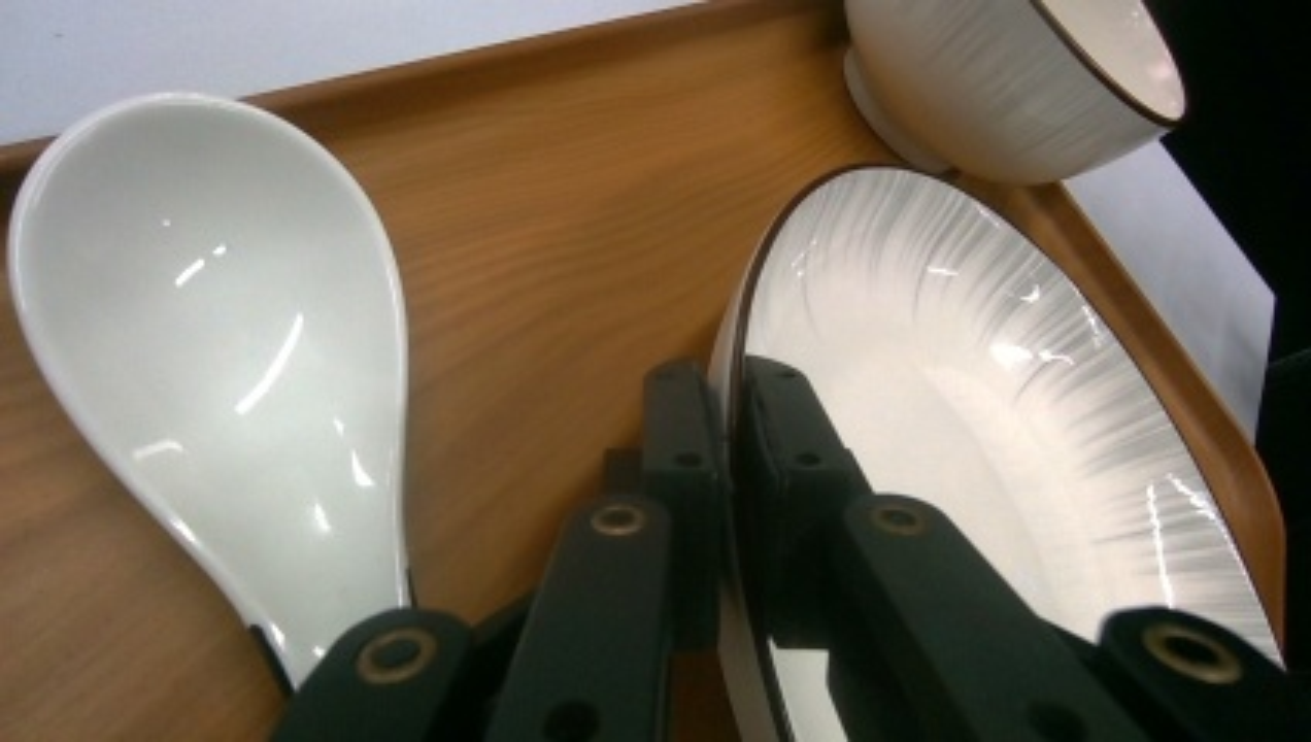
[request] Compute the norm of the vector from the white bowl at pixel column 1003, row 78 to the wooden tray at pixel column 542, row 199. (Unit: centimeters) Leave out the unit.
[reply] 12.6
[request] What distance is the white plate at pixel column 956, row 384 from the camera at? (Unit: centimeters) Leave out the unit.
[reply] 18.7
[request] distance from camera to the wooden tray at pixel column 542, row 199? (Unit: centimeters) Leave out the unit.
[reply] 14.2
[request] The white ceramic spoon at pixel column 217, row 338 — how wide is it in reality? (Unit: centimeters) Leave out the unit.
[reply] 4.5
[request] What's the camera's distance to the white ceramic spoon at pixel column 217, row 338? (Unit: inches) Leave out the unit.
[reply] 3.5
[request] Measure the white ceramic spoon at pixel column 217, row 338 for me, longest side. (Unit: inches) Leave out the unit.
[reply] 2.7
